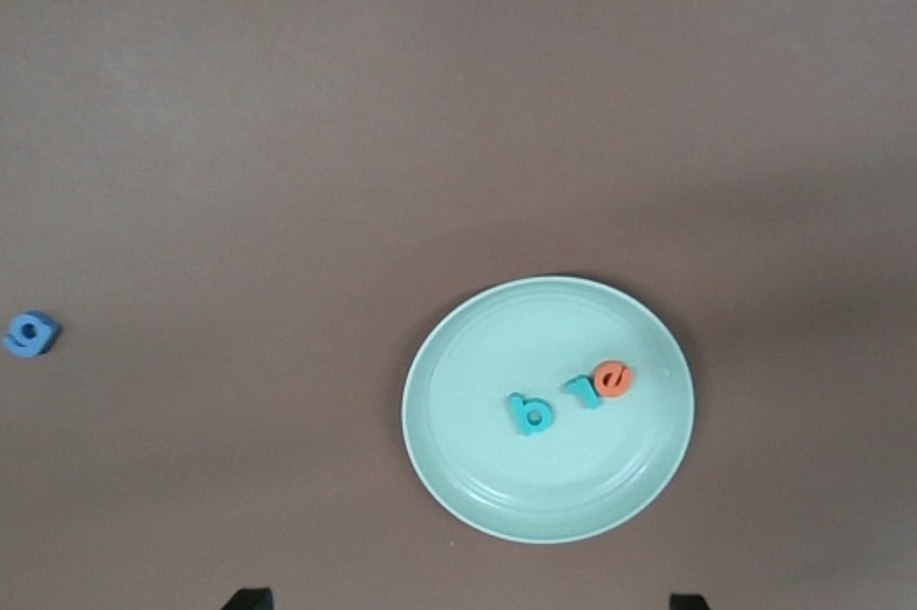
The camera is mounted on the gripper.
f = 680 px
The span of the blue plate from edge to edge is 19.6 centimetres.
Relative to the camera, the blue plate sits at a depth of 49.9 centimetres.
